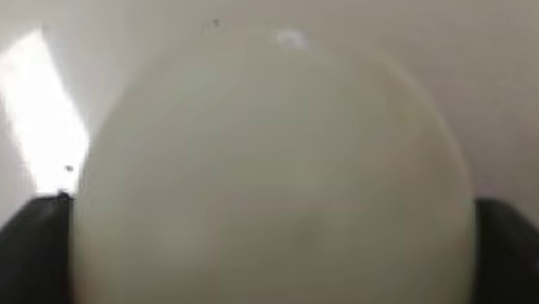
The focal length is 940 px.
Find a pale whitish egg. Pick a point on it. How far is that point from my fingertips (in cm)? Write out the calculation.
Where the fingertips would meet: at (264, 268), depth ≈ 12.0 cm
Pale whitish egg: at (274, 237), depth ≈ 9.6 cm
Forward = object depth − fingertip depth = 9.6 − 12.0 = -2.4 cm
Right of the fingertips ≈ 0.1 cm
Down from the fingertips ≈ -0.9 cm
Total distance = √(forward² + right² + down²) = √((-2.4)² + 0.1² + (-0.9)²) = 2.6 cm
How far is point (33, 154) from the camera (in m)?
0.166
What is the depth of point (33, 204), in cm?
11.5
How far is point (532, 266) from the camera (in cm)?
9.8
